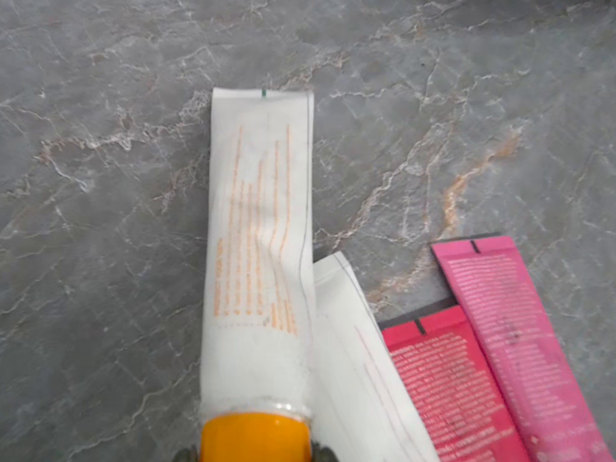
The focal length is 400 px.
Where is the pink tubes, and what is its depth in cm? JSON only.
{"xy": [546, 437], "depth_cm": 15.1}
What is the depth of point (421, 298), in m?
0.182
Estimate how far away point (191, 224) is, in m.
0.168
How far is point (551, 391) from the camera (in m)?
0.158
